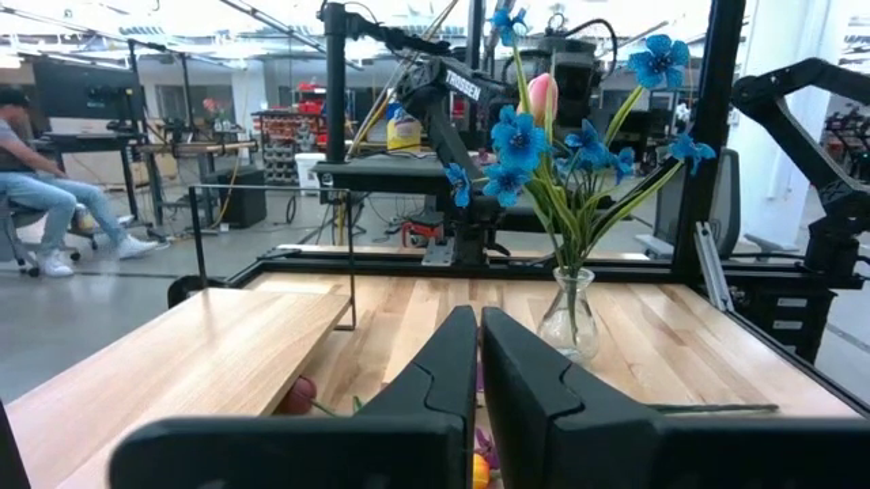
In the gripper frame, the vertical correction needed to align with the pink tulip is 6.2 centimeters up.
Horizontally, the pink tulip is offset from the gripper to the right.
